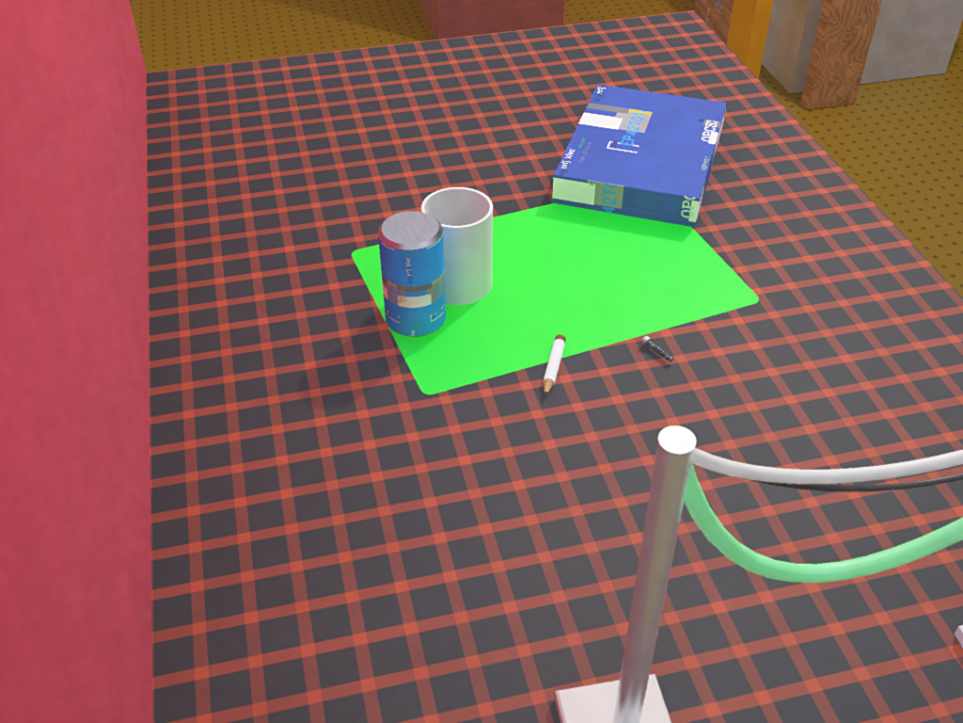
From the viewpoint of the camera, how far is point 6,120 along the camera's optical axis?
641 millimetres

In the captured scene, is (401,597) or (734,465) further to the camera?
(401,597)

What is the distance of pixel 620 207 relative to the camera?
1.264 metres

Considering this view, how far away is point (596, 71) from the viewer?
1.550 metres

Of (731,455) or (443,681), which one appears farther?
(731,455)

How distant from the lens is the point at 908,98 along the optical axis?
9.552 ft

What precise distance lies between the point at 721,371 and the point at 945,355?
0.240 m

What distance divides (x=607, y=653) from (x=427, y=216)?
1.556 ft

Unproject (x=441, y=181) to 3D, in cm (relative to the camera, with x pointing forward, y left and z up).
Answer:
(132.9, 5.2, 23.2)

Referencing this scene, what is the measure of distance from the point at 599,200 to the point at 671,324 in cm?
22.5

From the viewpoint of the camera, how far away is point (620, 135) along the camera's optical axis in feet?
4.364

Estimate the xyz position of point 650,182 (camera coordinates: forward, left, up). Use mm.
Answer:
(1248, -205, 217)

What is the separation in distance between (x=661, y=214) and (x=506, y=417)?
15.17 inches

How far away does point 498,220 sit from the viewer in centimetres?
126.3

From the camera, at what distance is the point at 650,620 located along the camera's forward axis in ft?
2.073

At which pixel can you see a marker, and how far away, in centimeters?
(554, 362), 105.6 centimeters

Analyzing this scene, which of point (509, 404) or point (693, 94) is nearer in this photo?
point (509, 404)

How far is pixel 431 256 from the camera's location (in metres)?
1.037

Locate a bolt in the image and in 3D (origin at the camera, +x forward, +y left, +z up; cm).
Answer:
(648, 343), at (108.4, -17.6, 1.9)
